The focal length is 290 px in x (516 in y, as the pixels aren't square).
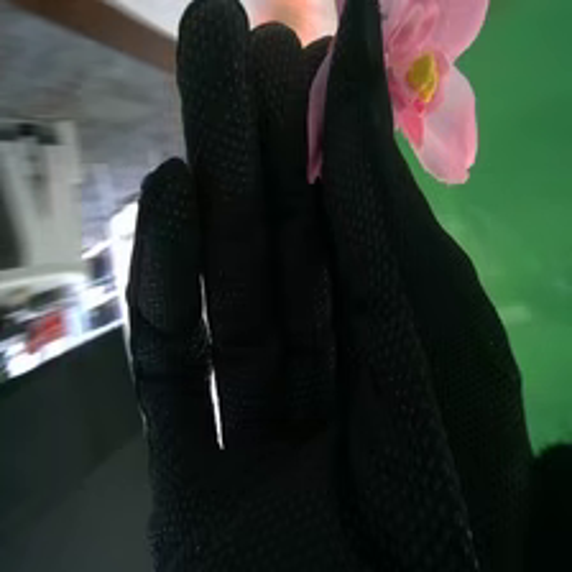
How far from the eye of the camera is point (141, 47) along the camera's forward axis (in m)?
0.184

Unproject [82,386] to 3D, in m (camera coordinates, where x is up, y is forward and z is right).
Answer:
(-0.126, 0.621, -0.446)

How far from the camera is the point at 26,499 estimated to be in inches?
20.22

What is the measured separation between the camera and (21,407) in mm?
538

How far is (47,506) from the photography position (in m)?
0.532

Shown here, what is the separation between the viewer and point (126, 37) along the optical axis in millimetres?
173

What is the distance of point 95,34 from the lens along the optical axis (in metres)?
0.164

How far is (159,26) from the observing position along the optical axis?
176 millimetres

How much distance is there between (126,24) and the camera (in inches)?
6.57

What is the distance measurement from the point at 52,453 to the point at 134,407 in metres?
0.164

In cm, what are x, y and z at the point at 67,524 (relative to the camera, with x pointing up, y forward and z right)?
(-26.1, 55.0, -42.5)

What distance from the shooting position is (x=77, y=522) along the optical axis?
0.564m

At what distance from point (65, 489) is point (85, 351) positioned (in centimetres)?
16.3

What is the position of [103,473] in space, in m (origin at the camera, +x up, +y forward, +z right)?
(-0.231, 0.618, -0.400)
